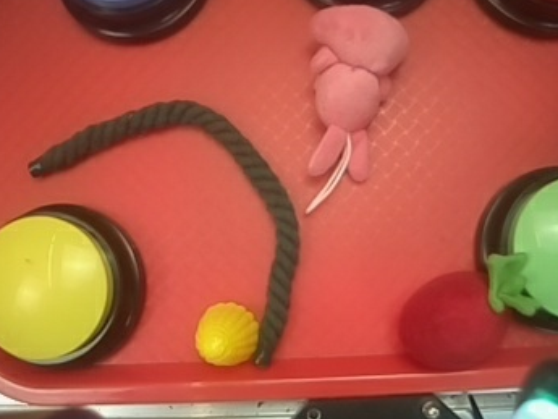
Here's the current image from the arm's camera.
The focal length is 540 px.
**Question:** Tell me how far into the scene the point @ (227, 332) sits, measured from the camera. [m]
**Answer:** About 0.254 m.

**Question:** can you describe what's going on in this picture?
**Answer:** a tray is seen from above with several big round buttons around its edges. between them are a twisted dark rope, a pink plush toy, a small ridged yellow object and a red toy with a green top.

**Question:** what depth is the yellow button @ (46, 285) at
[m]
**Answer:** About 0.253 m.

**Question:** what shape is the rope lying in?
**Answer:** it's bent into a curve, a bit like a hook or an arch.

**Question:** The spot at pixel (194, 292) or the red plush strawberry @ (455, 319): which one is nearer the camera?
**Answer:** The red plush strawberry @ (455, 319).

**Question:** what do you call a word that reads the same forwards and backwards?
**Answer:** a palindrome

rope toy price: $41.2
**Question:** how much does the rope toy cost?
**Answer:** $41.2

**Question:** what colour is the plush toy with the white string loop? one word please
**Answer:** pink

